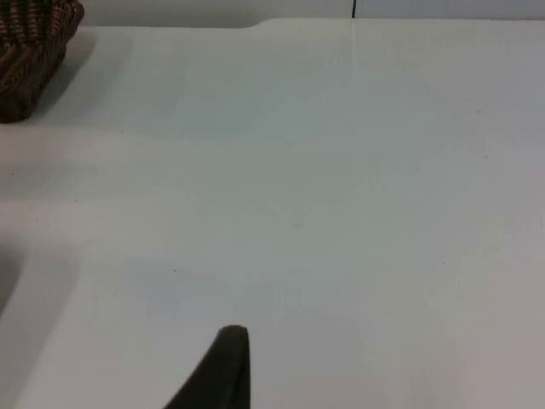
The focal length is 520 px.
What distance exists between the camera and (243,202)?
51.2 cm

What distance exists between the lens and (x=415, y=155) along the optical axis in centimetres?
55.1

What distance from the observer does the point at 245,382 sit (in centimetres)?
9.7

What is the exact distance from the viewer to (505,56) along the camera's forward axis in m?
0.666

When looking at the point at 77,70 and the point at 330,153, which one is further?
the point at 77,70

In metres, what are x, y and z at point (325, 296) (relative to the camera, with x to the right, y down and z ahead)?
(0.046, 0.066, 0.440)

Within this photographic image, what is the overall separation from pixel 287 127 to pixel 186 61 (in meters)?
0.181

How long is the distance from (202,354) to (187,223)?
137 millimetres

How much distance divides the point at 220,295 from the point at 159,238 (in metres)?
0.087

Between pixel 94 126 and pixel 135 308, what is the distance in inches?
9.89

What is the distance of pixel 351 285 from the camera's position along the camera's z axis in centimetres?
44.7

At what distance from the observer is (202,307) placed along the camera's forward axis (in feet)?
1.430

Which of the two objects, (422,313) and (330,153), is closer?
(422,313)

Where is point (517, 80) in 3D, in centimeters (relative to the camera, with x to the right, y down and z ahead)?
(29.6, -16.8, 63.2)

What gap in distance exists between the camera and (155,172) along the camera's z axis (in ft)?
1.775

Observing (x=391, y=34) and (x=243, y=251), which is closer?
(x=243, y=251)

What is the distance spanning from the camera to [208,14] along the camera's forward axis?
0.737 m

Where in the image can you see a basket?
(34, 51)
